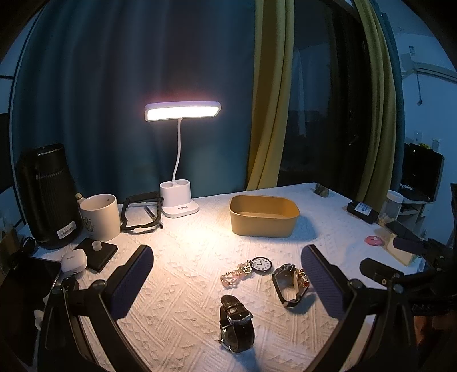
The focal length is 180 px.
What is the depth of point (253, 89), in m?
0.53
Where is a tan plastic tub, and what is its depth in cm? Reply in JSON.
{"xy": [273, 220], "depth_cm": 36.5}
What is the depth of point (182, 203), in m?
0.51
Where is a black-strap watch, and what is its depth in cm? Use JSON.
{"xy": [237, 337], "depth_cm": 13.8}
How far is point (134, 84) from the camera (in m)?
0.38
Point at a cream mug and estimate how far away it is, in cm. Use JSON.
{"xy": [99, 209], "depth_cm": 29.8}
